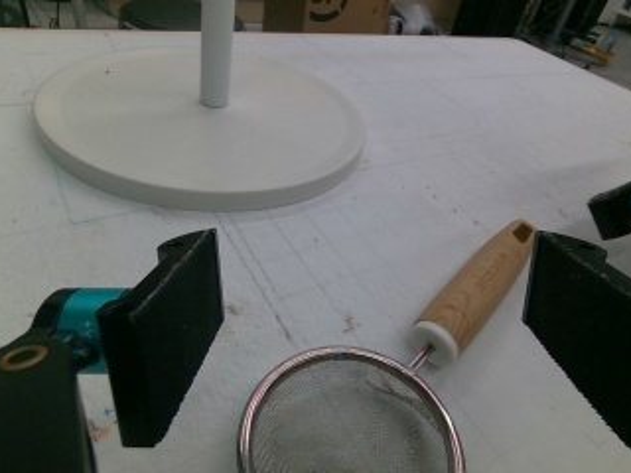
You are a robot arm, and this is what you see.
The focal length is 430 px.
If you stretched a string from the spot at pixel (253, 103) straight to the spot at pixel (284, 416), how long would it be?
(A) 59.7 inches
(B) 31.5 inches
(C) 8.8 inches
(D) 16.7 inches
(C) 8.8 inches

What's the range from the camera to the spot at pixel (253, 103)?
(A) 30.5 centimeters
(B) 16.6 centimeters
(A) 30.5 centimeters

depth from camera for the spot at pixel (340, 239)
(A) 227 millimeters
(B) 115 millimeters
(A) 227 millimeters

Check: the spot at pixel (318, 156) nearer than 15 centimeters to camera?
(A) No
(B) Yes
(A) No

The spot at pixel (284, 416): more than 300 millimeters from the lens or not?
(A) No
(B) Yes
(A) No

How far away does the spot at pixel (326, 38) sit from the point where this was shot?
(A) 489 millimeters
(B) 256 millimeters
(A) 489 millimeters

